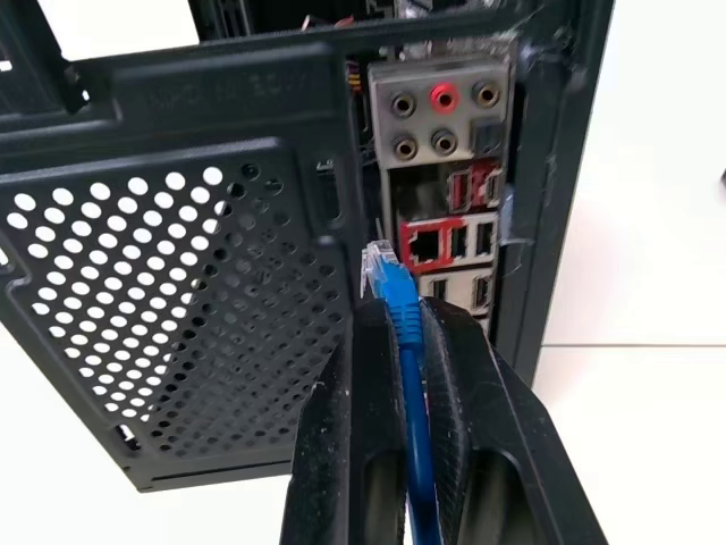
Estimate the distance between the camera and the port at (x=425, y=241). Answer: Around 15.1 cm
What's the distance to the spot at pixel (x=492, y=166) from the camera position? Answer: Around 13.8 cm
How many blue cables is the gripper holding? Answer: Just one.
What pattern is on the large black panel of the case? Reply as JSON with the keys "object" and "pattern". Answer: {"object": "black case panel", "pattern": "rows of round holes"}
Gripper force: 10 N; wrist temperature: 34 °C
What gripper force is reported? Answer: 10 N
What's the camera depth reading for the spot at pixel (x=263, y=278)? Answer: Around 15.1 cm
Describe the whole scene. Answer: A black gripper holds a blue cable with a clear plastic plug in front of the back of a black computer case. The case has a perforated panel on the left and a column of connectors on the right. The surroundings are mostly plain white.
